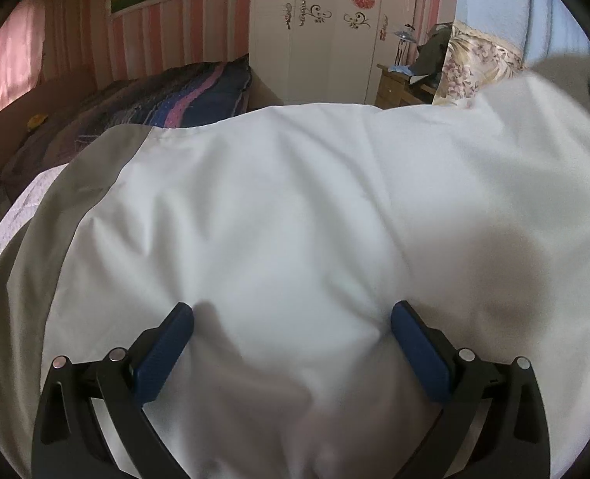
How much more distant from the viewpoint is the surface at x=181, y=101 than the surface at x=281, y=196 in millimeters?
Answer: Approximately 869 mm.
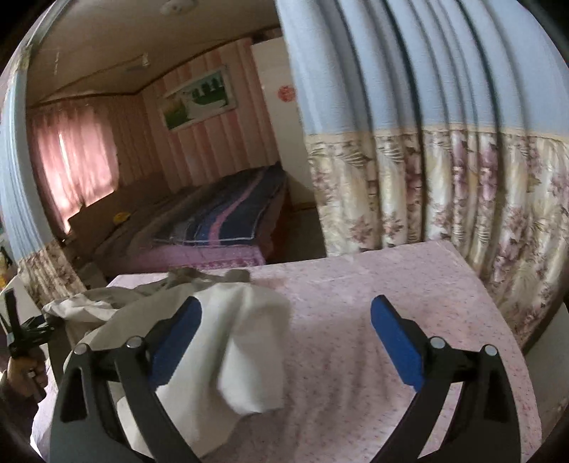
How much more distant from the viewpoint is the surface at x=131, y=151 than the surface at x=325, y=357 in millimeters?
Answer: Approximately 2461 mm.
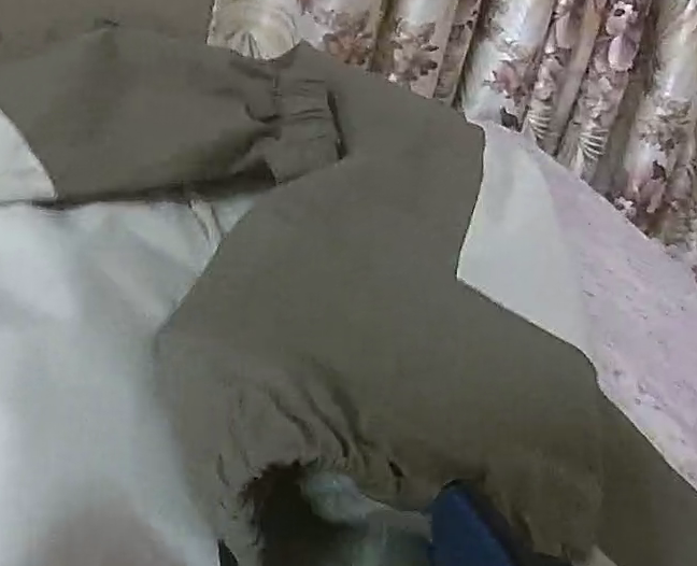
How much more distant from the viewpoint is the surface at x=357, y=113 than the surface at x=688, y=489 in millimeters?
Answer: Approximately 96 mm.
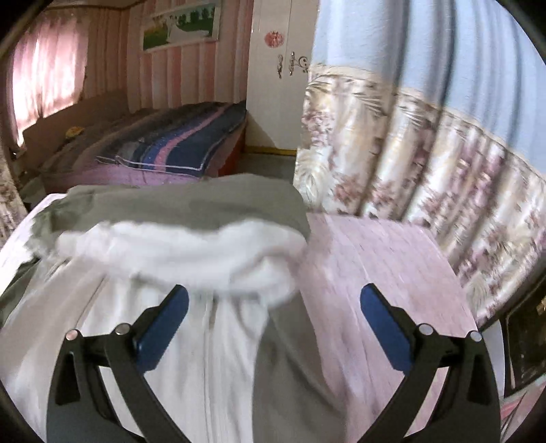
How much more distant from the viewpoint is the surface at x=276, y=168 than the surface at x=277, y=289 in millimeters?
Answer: Approximately 1985 mm.
